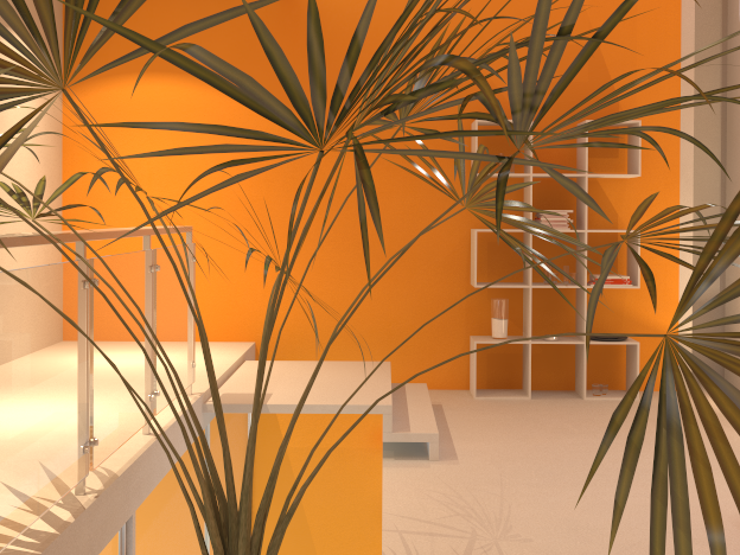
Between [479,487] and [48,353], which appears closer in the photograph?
[48,353]

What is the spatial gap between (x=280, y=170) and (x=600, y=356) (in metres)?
2.79

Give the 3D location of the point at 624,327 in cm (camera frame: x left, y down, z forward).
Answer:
(-191, 38, 793)

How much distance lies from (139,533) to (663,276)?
4812 millimetres

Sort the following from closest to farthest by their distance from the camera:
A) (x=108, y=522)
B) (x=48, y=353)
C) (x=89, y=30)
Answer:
(x=48, y=353), (x=108, y=522), (x=89, y=30)

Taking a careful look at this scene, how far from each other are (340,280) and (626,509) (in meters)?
3.60

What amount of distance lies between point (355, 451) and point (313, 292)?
1.24 meters

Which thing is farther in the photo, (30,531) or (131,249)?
(131,249)

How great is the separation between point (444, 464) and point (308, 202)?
114 inches

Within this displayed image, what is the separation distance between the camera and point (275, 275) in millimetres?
7941

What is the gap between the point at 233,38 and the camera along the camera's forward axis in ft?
25.7

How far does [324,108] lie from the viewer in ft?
6.02

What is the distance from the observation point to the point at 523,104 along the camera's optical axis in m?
2.09

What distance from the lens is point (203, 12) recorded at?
25.7 ft

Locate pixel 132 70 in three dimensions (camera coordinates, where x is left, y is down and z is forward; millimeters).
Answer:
(1790, -1558, 7861)

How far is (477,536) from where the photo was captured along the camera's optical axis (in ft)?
14.3

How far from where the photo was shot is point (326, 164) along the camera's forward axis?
789 cm

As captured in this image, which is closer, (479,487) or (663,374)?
(663,374)

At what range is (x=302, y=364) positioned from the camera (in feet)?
23.5

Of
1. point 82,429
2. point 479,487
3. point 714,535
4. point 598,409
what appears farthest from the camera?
point 598,409

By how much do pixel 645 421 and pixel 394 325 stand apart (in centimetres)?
617

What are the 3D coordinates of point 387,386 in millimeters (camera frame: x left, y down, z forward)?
(-103, 642, 6282)

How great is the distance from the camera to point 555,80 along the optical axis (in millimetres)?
7826
